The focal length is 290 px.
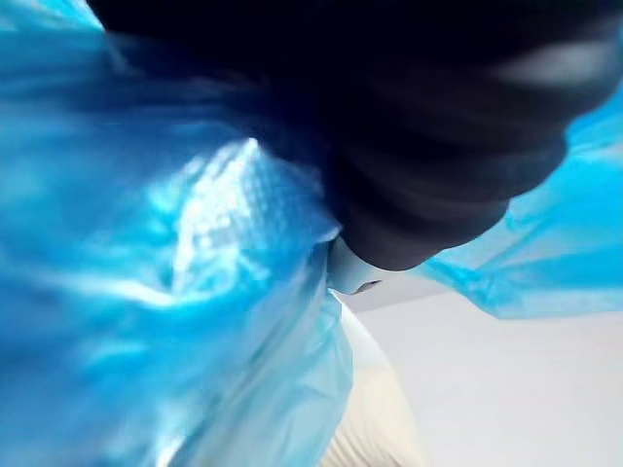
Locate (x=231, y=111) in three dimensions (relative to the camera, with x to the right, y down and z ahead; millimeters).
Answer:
(-28, -41, 92)

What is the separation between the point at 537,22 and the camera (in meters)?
0.060

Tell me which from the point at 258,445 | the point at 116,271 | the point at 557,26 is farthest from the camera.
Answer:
the point at 258,445

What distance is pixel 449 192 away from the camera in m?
0.056

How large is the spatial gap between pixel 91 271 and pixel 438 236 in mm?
93

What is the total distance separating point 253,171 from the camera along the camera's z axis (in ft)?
0.289

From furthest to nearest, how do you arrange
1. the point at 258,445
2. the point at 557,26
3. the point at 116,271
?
the point at 258,445
the point at 116,271
the point at 557,26

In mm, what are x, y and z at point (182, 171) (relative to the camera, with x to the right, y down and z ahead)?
(-42, -22, 91)

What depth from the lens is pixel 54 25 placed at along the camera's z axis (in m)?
0.084

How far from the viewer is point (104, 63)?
8.6cm

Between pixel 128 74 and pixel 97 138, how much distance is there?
0.85 inches

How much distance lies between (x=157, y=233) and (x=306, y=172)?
46 mm

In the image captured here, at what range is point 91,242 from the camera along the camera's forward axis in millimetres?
83

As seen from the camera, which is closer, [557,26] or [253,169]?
[557,26]

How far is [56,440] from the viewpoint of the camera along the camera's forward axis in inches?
2.34

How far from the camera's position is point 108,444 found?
70 millimetres

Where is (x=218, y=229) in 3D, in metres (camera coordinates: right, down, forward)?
(-0.030, -0.004, 0.088)

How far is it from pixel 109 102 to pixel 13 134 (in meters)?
0.025

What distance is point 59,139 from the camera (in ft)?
0.266

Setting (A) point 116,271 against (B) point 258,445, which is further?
(B) point 258,445

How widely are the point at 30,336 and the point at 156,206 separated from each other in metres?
0.041

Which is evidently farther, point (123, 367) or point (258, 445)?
point (258, 445)

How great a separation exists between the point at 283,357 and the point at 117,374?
0.190 ft
